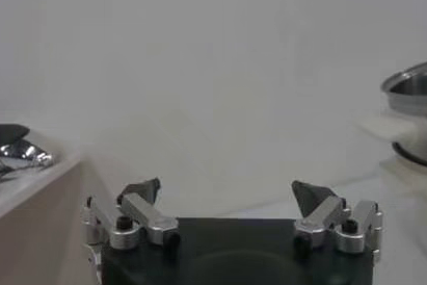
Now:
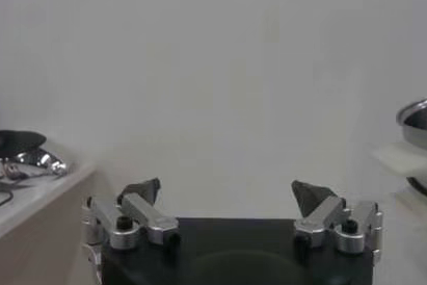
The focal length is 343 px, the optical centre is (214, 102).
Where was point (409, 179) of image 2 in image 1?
[394, 145]
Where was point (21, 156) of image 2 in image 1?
[4, 149]
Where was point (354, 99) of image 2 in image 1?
[340, 76]
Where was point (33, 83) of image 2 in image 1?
[13, 75]
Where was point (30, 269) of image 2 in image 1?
[21, 264]
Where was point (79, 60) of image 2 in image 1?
[60, 49]
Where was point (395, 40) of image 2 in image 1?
[377, 14]
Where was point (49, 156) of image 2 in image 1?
[34, 148]
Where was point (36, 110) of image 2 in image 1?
[18, 102]
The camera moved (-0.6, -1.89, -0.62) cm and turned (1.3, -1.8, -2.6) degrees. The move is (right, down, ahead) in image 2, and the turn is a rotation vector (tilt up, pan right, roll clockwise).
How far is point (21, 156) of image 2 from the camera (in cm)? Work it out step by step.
In image 1: (4, 149)
Lens distortion: small
Corrected for the turn = (4, 149) rotated by (-1.3, 1.8, 2.6) degrees = (16, 147)
Parallax in y = 147 - 156 = -9 px, too small to triangulate
Estimated depth: about 65.1 cm
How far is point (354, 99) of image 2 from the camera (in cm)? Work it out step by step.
In image 1: (340, 76)
Lens distortion: small
Corrected for the turn = (340, 76) rotated by (-1.3, 1.8, 2.6) degrees = (353, 90)
Parallax in y = 90 - 99 = -9 px, too small to triangulate
Estimated depth: about 66.8 cm
